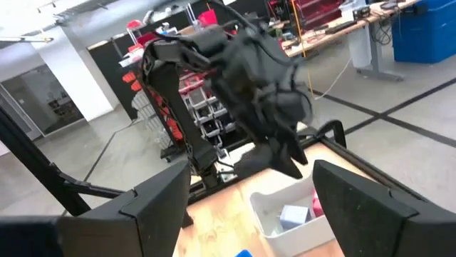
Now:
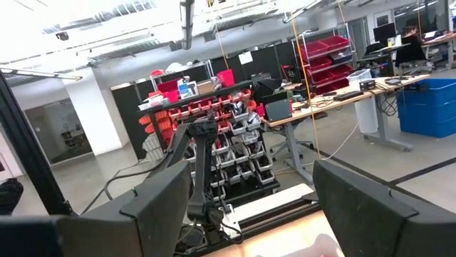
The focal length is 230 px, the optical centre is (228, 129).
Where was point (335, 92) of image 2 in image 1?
[327, 25]
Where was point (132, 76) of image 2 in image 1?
[108, 32]
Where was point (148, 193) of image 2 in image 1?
on the gripper
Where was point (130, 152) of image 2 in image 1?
[122, 114]
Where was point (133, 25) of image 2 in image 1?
out of view
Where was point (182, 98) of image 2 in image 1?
hidden
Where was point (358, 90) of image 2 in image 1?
[352, 20]
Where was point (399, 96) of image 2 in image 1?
[394, 22]
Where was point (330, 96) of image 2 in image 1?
[321, 29]
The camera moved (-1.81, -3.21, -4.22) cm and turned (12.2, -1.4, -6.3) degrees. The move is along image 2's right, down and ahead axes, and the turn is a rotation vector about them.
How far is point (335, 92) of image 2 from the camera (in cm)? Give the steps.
Match in image 1: (327, 25)
Lens distortion: small
With the camera's turn undone = (327, 25) rotated by (-12.2, 1.4, 6.3) degrees = (335, 90)
Parallax in y = 90 - 92 = -2 px, too small to triangulate
Estimated depth ≈ 280.7 cm
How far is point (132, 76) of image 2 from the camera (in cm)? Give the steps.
Match in image 1: (108, 32)
Lens distortion: small
With the camera's turn undone = (108, 32) rotated by (-12.2, 1.4, 6.3) degrees = (131, 75)
Parallax in x = 131 - 132 = -1 px, too small to triangulate
Estimated depth ≈ 527.4 cm
